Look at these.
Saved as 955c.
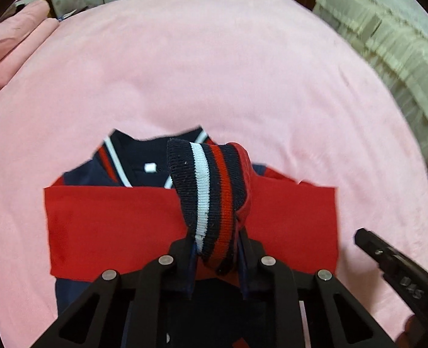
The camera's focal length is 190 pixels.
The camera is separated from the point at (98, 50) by 12.7 inches.
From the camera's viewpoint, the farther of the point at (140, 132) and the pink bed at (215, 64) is the pink bed at (215, 64).
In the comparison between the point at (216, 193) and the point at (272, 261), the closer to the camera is the point at (272, 261).
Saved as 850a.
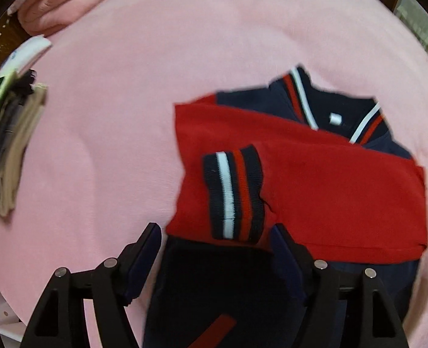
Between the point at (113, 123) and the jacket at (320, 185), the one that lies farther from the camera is the point at (113, 123).
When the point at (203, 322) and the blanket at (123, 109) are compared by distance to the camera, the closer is the point at (203, 322).
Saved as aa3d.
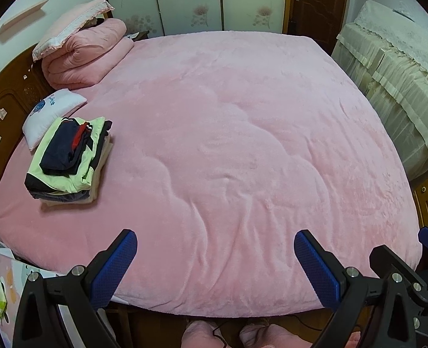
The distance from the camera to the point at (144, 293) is 13.1 inches.
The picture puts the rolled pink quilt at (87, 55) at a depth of 28.9 inches.
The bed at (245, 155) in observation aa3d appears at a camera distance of 19.4 inches.
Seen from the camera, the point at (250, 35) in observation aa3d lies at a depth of 40.6 inches.
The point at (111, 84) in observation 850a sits 7.7 inches from the camera.
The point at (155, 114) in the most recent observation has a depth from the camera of 24.2 inches.
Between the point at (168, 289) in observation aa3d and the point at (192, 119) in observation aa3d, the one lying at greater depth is the point at (192, 119) in observation aa3d.
